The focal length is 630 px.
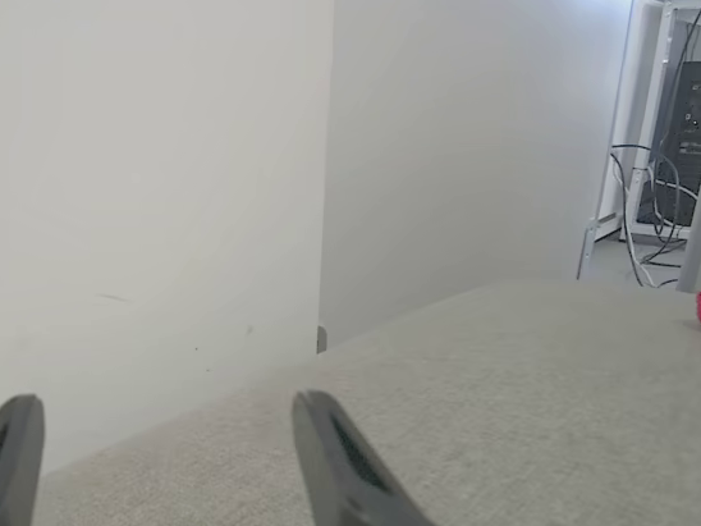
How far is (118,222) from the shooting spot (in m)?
0.437

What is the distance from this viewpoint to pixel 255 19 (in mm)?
528

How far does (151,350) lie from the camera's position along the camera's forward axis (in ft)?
1.577

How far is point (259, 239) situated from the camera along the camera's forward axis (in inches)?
22.87

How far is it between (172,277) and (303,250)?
0.580 feet

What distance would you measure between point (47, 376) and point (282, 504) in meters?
0.253

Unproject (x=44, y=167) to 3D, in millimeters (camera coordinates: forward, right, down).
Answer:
(377, -194, -65)

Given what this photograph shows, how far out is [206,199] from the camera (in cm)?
51.3

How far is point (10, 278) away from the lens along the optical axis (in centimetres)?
36.6

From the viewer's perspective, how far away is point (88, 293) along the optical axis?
422 mm

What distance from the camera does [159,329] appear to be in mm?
486

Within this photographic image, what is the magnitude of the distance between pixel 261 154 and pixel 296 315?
173 mm

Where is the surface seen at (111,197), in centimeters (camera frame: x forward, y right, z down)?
(43.0, -16.7, -4.9)

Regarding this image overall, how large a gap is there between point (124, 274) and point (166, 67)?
6.13 inches

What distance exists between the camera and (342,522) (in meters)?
0.076

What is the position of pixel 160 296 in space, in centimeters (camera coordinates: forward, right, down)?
(48.4, -14.8, 2.5)
